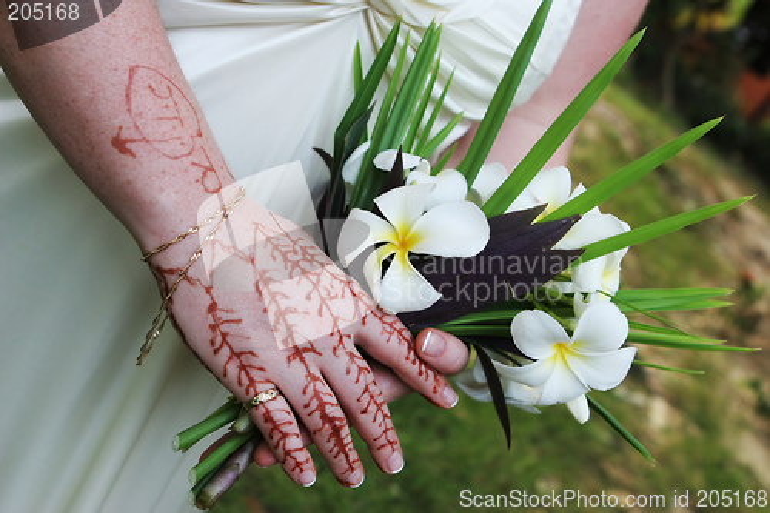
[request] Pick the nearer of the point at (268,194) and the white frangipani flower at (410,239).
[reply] the white frangipani flower at (410,239)
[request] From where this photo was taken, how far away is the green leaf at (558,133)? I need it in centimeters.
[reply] 30.7 centimeters
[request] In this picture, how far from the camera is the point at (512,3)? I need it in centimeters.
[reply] 40.7 centimeters
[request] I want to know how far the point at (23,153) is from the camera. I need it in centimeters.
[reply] 31.9 centimeters
